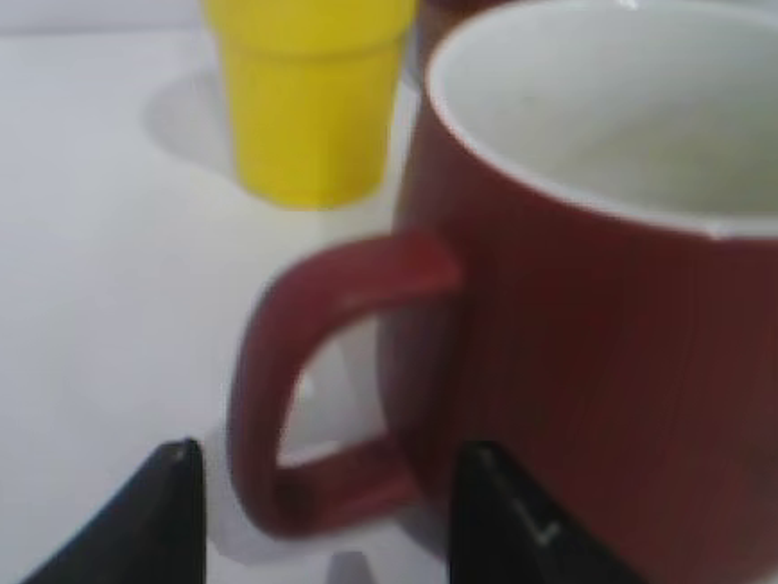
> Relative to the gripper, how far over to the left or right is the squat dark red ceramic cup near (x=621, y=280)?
3.8cm right.
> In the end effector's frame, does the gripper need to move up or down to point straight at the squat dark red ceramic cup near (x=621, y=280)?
Up.
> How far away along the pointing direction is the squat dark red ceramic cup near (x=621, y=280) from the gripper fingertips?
0.8cm.
